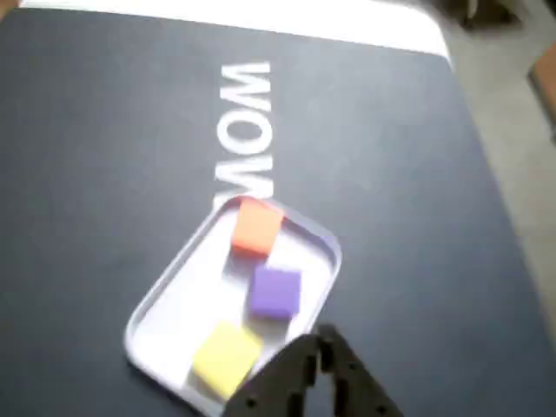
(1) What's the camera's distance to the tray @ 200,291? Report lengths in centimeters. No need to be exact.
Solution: 16 centimeters
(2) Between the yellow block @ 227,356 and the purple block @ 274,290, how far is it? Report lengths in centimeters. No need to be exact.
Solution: 4 centimeters
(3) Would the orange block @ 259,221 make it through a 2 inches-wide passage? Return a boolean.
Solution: True
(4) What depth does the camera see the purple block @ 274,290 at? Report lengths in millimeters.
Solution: 150 millimeters
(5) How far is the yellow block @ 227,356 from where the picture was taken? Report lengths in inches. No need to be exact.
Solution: 5 inches
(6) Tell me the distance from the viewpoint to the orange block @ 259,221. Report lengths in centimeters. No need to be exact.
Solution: 16 centimeters
